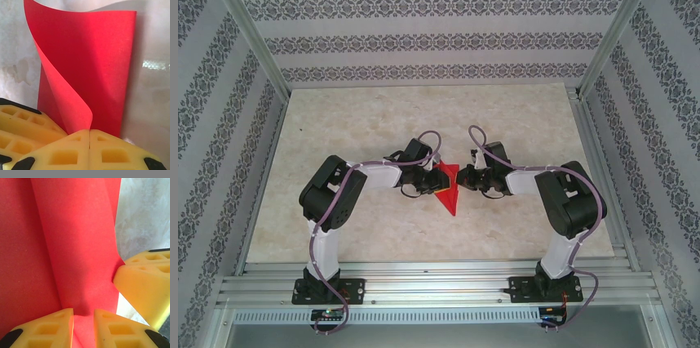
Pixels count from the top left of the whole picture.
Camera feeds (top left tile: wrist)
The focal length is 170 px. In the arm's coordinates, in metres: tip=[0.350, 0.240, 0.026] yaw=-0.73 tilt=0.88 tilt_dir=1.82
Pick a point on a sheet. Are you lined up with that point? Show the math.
Sheet: pixel (99, 53)
Spot straight below the gripper: (104, 133)
Gap right in the picture ≈ -0.003 m
Gap up in the picture ≈ 0.047 m
Picture right, in the arm's axes = (cos(yaw), sin(yaw)) = (cos(-0.73), sin(-0.73)) = (0.745, -0.667)
Picture up, in the arm's axes = (-sin(yaw), cos(yaw)) = (0.667, 0.745)
Move = gap right × picture right + gap up × picture up = -0.003 × (0.745, -0.667) + 0.047 × (0.667, 0.745) = (0.029, 0.037) m
Target = tip + move = (0.350, 0.240) + (0.029, 0.037) = (0.379, 0.277) m
Length of the move = √(0.029² + 0.037²) = 0.047 m
Lined up (within 0.02 m)? 0.047 ≥ 0.02, so no
